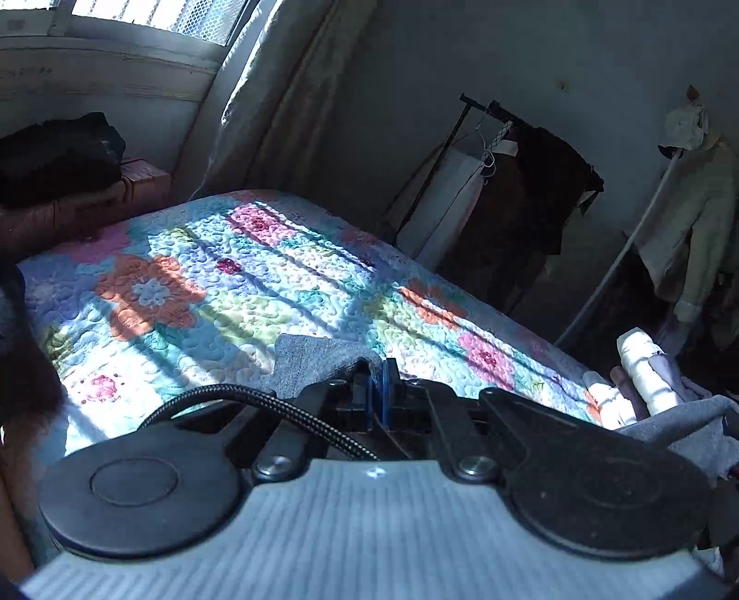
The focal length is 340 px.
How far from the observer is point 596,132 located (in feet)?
3.715

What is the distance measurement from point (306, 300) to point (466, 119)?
3.132 ft

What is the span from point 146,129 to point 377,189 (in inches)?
34.90

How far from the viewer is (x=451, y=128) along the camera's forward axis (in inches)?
48.38

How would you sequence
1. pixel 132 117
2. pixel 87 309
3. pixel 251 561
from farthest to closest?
pixel 132 117, pixel 87 309, pixel 251 561

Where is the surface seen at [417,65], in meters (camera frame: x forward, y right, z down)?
(1.179, 0.177, -0.884)

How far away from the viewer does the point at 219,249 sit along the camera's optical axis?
567 millimetres

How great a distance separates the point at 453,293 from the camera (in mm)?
939

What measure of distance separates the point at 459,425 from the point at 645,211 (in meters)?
1.435

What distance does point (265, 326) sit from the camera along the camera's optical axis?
0.476 metres

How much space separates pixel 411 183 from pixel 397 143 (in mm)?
173

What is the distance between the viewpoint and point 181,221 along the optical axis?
1.861ft

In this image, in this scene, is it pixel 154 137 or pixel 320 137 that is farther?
pixel 320 137

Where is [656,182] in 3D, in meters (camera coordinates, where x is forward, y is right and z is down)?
(1.055, 1.215, -0.442)

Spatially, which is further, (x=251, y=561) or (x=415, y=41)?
(x=415, y=41)

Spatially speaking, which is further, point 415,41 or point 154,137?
point 415,41

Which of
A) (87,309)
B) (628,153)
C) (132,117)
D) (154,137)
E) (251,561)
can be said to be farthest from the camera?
(628,153)

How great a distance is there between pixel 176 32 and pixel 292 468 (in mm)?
1089

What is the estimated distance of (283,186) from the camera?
1180 mm

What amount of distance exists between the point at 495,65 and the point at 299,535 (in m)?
1.569

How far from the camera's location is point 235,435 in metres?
0.069

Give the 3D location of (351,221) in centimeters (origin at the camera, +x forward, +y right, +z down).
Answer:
(140.1, -9.1, -26.2)

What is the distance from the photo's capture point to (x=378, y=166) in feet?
4.293
